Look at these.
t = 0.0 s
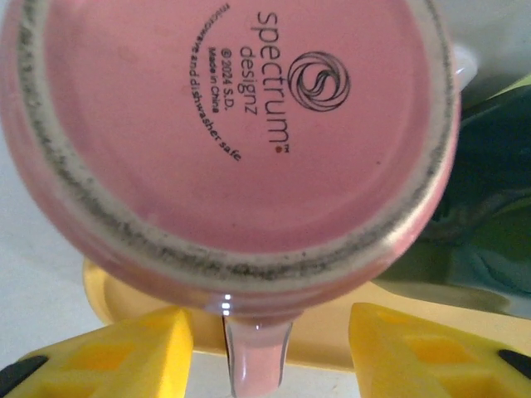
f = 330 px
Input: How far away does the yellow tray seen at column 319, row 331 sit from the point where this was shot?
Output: 6.6 inches
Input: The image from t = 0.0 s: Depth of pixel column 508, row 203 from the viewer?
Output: 3.4 inches
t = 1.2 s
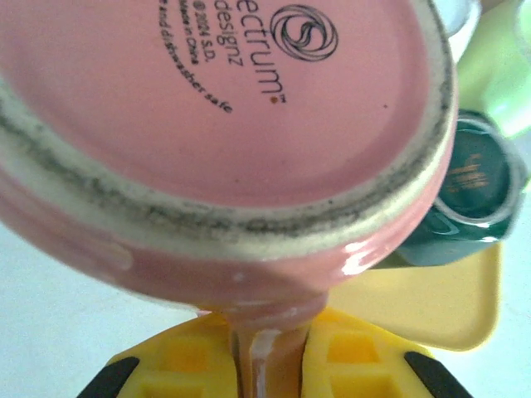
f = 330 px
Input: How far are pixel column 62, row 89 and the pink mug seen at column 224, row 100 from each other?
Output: 1.0 inches
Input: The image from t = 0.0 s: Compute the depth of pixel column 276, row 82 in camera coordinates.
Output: 2.3 inches
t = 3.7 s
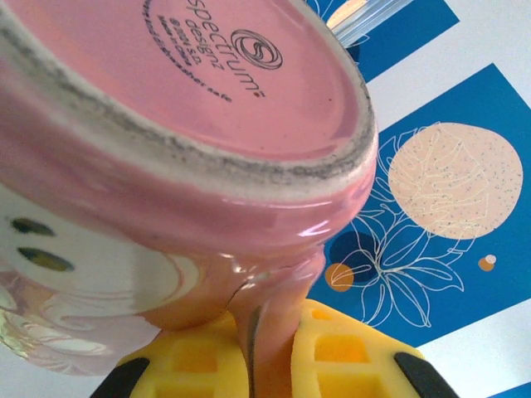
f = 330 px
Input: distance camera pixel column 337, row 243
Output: 28.3 inches
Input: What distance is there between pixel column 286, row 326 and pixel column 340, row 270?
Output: 26.5 inches
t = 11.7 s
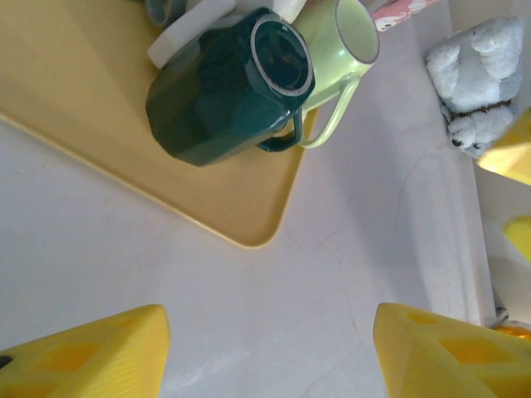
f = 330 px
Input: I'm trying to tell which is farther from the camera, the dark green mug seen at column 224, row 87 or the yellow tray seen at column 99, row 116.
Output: the yellow tray
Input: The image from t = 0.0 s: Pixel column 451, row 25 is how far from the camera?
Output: 4.1 inches
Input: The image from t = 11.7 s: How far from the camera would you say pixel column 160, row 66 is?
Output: 9.2 inches
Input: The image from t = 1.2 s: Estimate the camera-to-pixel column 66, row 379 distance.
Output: 7.6 inches
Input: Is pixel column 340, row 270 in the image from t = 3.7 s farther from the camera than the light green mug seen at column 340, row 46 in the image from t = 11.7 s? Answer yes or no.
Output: yes
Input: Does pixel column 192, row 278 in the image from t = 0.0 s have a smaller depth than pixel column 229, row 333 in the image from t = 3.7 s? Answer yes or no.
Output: yes
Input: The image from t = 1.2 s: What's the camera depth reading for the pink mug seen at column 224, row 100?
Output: 2.2 inches
